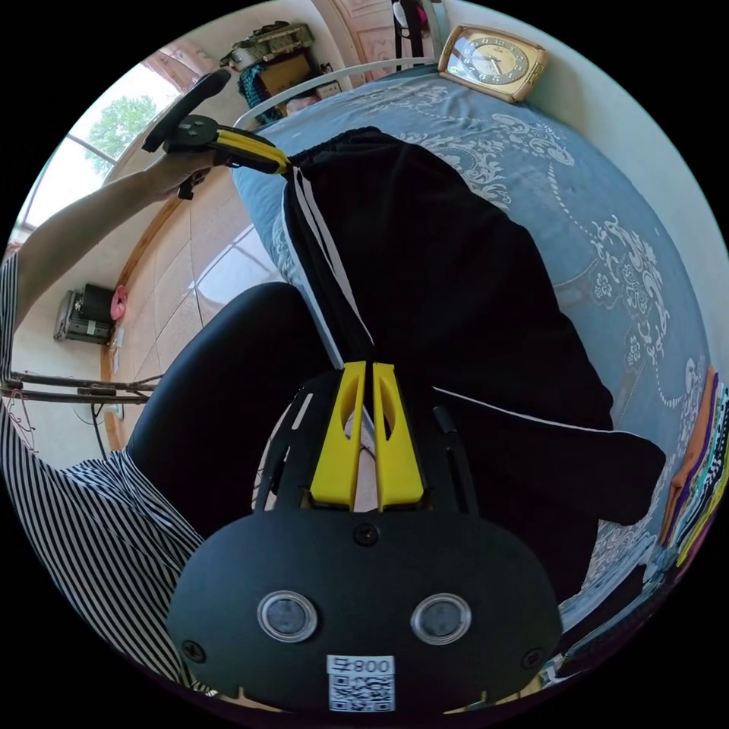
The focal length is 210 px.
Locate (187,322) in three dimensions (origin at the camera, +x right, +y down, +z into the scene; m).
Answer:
(-1.341, -0.367, 1.221)

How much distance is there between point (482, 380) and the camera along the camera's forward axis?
0.700ft

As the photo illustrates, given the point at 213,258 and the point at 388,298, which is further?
the point at 213,258

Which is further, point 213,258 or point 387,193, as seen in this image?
point 213,258

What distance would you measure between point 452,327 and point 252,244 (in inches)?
61.78

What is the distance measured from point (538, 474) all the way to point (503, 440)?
75mm

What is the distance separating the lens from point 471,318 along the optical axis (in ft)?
0.686

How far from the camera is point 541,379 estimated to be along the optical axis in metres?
0.197

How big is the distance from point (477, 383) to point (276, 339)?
10.08 inches

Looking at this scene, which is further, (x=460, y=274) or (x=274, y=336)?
(x=274, y=336)

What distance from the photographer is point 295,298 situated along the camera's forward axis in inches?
11.17

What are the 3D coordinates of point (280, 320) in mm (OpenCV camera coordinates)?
(-121, -70, 274)

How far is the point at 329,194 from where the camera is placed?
0.254m

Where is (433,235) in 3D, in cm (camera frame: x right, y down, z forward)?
(7.8, -16.3, 21.8)

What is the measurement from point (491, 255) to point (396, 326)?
141mm

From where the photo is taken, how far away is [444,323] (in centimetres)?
21.8

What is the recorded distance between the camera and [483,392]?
21.4 centimetres

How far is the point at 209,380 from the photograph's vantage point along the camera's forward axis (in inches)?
8.88

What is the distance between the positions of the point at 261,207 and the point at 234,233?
138.6cm

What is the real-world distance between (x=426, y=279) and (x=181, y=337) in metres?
1.778

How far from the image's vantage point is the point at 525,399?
0.201 m
